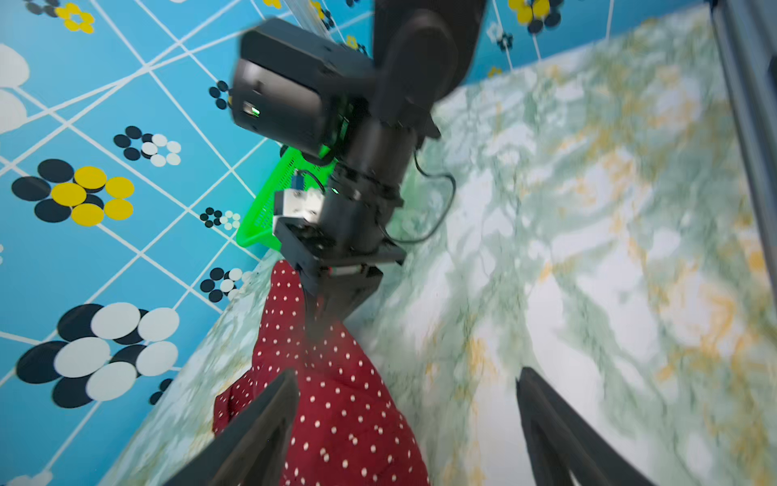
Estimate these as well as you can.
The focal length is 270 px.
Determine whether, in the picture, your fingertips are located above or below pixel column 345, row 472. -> above
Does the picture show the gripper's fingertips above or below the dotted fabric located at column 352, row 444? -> above
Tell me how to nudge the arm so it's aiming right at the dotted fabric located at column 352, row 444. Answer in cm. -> left 3.5 cm / down 12.9 cm
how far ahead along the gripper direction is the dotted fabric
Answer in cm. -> 4.7 cm
